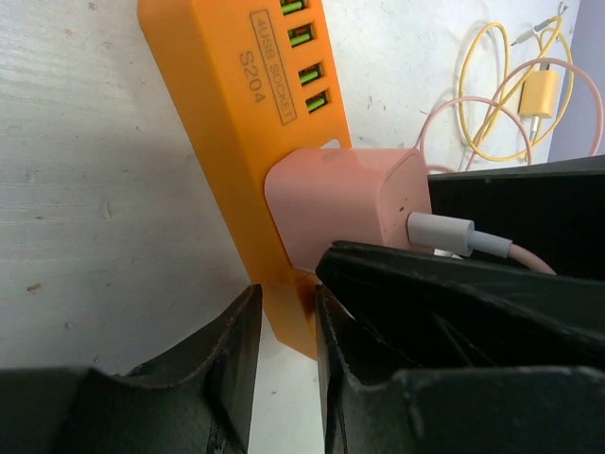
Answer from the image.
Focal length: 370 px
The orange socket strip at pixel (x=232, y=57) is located 87 mm from the end effector's fingertips.
